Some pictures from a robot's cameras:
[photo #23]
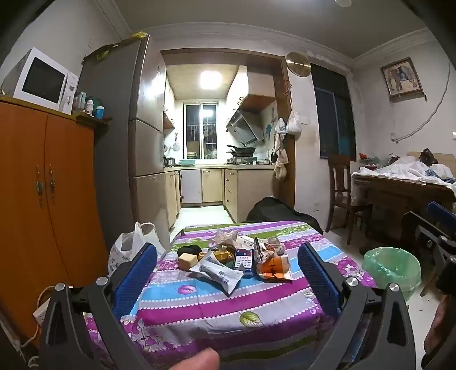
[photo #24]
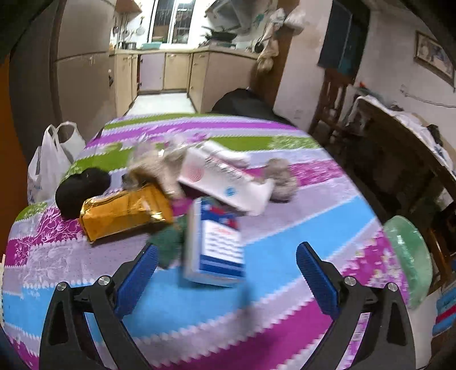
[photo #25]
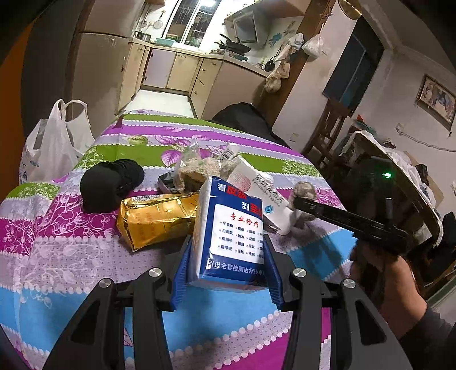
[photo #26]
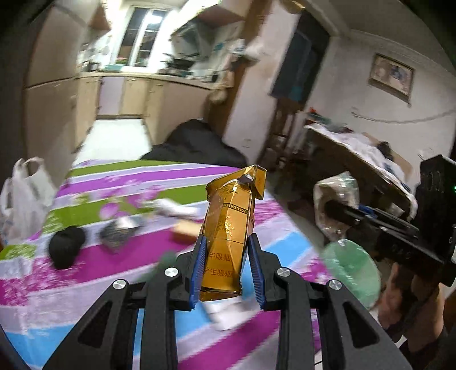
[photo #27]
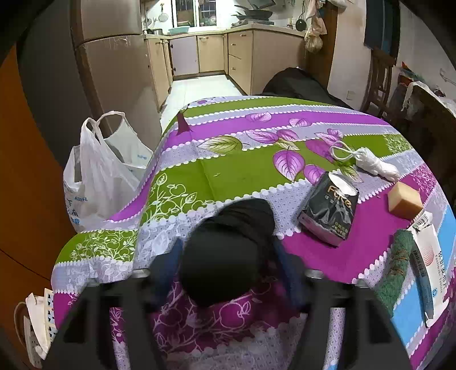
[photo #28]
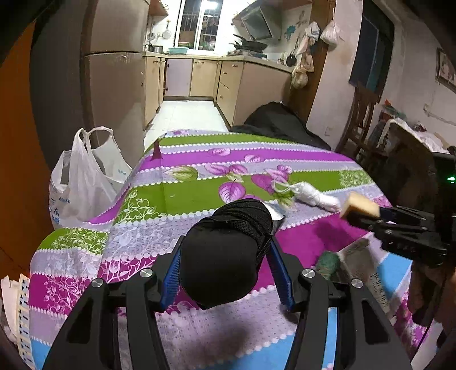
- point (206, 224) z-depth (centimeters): 11
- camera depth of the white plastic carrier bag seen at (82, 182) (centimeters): 34
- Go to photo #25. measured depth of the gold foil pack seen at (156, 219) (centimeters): 15
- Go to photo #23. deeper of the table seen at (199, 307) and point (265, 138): point (265, 138)
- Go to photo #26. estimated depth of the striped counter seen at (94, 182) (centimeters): 34
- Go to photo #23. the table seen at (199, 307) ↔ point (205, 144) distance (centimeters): 381
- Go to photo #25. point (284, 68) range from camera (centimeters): 116
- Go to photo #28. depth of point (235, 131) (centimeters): 129
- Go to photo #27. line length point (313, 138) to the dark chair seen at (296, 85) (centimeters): 107
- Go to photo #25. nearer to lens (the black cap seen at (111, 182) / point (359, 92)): black cap seen at (111, 182)
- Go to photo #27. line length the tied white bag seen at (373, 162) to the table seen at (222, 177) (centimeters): 20
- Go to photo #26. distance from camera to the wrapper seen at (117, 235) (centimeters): 24
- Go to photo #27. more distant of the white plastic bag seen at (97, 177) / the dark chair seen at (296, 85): dark chair
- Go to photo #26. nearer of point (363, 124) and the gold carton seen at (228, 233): gold carton seen at (228, 233)
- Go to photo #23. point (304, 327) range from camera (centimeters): 25
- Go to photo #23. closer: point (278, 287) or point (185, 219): point (278, 287)
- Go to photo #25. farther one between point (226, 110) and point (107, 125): point (226, 110)
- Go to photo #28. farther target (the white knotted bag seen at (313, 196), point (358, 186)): point (358, 186)
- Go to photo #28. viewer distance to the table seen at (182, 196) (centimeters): 24
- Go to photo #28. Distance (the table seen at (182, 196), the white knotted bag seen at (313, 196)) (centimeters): 20
